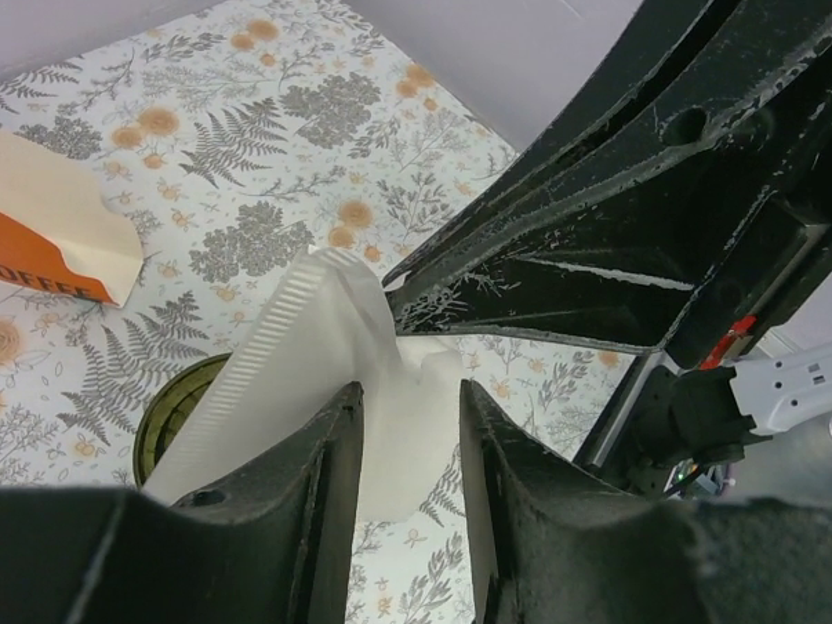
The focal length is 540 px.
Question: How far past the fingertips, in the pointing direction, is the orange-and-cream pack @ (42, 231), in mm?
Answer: 264

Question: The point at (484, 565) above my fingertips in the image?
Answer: no

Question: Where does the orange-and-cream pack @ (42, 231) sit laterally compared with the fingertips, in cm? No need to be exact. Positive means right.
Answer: -31

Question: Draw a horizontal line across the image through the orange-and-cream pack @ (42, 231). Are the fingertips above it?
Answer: no

